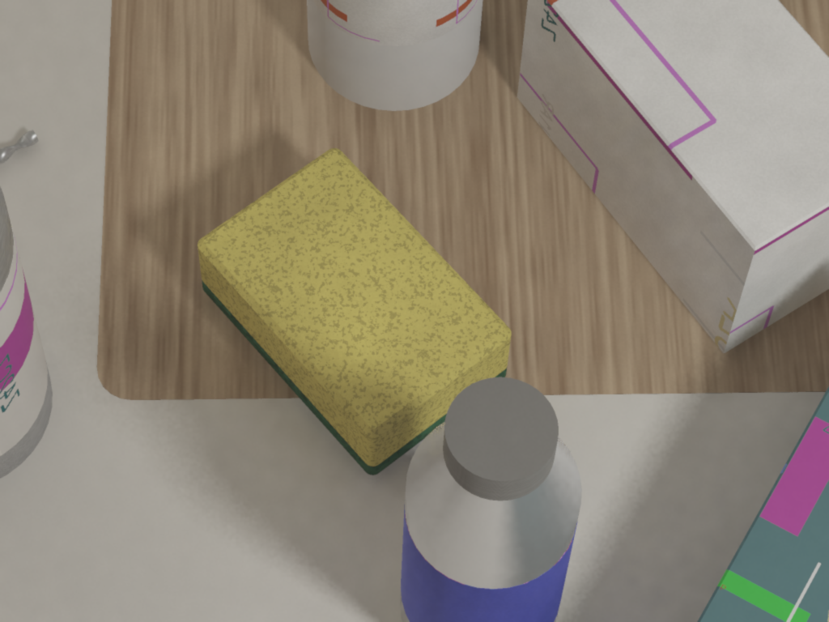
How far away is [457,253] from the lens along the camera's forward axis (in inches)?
31.80

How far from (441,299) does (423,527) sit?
12.0 cm

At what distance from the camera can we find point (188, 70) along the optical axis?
2.751ft

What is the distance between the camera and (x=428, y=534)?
66.1 centimetres

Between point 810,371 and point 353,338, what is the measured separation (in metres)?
0.153

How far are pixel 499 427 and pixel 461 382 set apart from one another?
0.412 ft

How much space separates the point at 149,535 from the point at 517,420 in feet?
0.559

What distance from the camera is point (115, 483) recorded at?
767 millimetres

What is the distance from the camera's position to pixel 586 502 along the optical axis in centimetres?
76.7

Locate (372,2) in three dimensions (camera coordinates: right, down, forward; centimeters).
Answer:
(-1.3, -9.9, 77.7)

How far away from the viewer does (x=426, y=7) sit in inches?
30.73

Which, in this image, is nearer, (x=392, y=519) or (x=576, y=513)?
(x=576, y=513)

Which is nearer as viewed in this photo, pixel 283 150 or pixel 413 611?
pixel 413 611

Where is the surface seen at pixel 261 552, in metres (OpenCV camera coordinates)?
(-0.048, 0.076, 0.757)

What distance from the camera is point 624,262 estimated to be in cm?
80.7

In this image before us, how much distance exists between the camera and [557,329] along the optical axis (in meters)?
0.795

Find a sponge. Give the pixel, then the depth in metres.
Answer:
(352, 308), 0.761 metres

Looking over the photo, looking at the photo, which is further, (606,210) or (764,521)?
(606,210)
